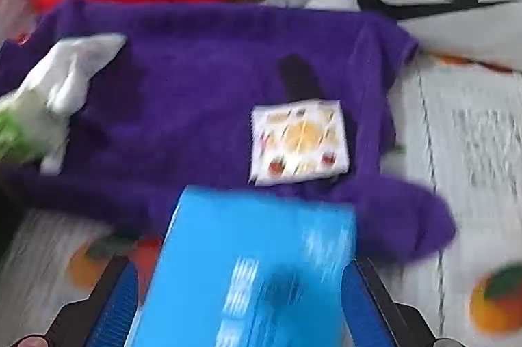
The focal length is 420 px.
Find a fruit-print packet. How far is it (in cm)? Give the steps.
Pixel: (301, 140)
Endpoints: (252, 148), (345, 135)
Span in the image = √((345 - 252)² + (148 - 135)²) = 94 px
Real span ≈ 6.2 cm
Depth = focal length × real span / span in the image = 420 × 6.2 / 94 = 27.7 cm
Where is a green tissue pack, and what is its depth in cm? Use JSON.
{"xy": [3, 130], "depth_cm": 26.5}
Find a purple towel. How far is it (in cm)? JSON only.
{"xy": [191, 95], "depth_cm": 33.6}
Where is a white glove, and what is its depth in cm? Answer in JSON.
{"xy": [75, 65], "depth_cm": 30.3}
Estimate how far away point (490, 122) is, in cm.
28.6
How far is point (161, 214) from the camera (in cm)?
24.3
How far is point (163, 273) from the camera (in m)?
0.183
